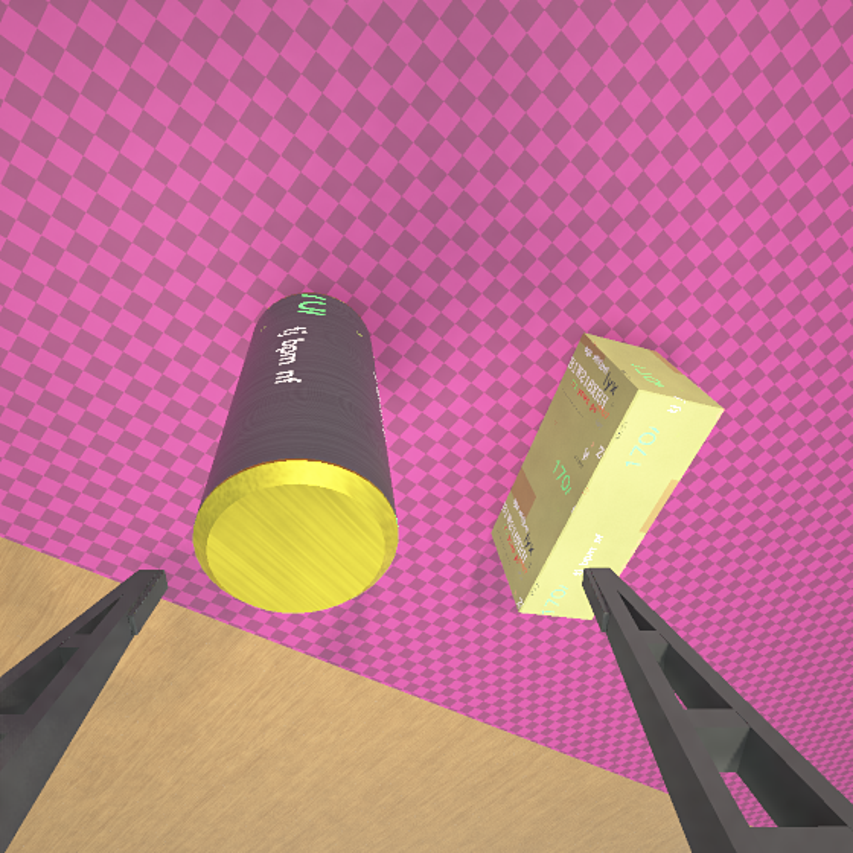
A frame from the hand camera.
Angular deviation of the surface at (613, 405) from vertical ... 0°
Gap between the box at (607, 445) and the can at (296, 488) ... 97 mm
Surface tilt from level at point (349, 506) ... 2°
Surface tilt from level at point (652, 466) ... 0°
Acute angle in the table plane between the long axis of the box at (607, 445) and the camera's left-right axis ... 73°
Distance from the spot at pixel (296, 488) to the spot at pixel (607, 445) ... 149 mm
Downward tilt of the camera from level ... 57°
